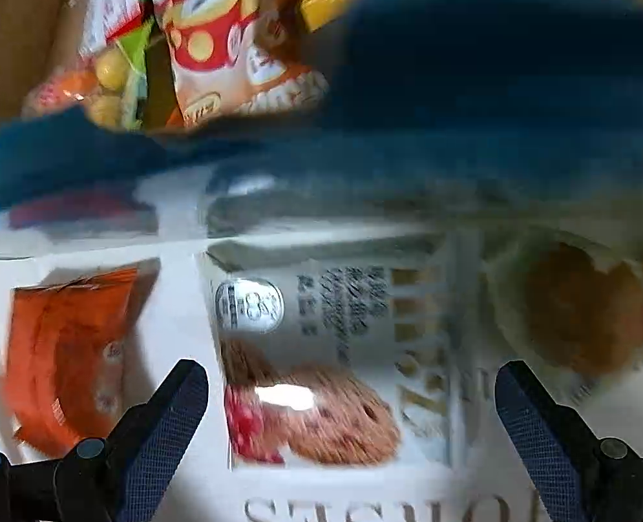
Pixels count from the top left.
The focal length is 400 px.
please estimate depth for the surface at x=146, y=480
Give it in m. Its depth is about 0.072m.
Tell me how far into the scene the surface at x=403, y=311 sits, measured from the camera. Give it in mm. It's about 123mm away.
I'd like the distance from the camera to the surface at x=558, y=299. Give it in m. Close to 0.107m.
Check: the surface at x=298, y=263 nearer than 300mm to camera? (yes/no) yes
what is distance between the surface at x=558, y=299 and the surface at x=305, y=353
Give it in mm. Approximately 83mm.
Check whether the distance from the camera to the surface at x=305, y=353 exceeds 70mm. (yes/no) yes
